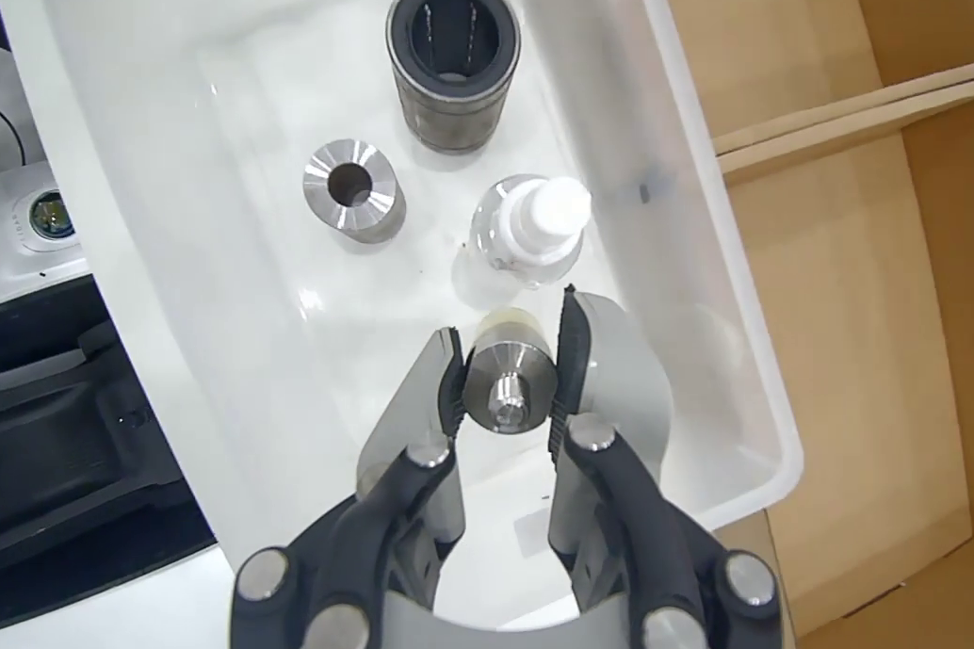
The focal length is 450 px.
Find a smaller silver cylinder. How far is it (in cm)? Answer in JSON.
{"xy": [350, 187], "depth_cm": 19.1}
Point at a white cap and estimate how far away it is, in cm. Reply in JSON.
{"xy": [543, 215], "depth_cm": 11.2}
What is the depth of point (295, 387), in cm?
22.9
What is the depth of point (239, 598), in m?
0.07
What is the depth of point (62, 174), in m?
0.21
